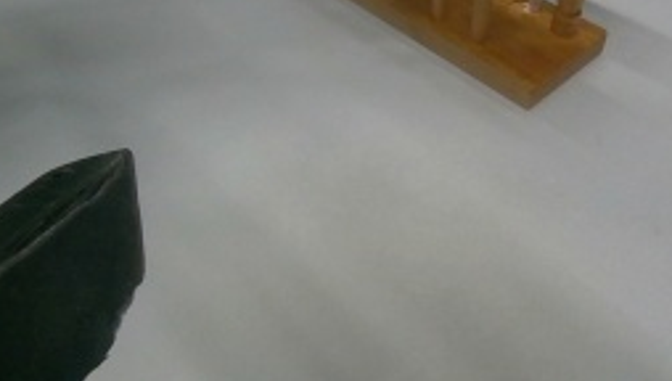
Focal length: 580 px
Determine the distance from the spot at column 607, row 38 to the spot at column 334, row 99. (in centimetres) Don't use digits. sixteen centimetres
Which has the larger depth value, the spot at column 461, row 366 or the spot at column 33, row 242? the spot at column 461, row 366
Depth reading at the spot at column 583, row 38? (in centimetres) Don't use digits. thirty centimetres
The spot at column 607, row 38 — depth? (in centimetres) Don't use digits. thirty-two centimetres
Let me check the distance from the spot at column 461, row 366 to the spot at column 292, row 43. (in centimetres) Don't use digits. twenty-one centimetres
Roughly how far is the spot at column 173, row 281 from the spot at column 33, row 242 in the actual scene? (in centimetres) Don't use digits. nineteen centimetres
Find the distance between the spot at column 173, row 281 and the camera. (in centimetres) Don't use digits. twenty-five centimetres
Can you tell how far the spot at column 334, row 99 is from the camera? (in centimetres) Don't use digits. thirty-one centimetres
